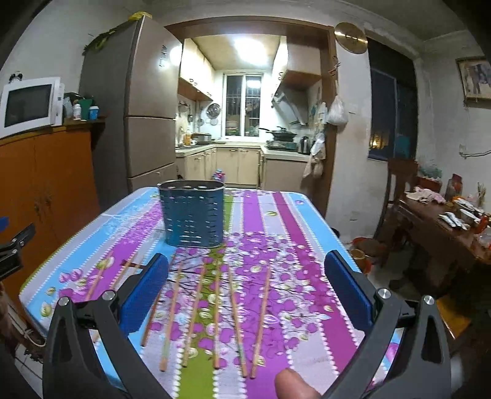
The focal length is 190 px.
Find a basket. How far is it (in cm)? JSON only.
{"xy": [191, 204], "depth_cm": 38.1}
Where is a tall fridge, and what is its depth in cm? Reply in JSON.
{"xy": [130, 74], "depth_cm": 70.5}
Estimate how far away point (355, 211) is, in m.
1.621
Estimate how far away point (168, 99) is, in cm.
114.2
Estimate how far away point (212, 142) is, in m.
3.300
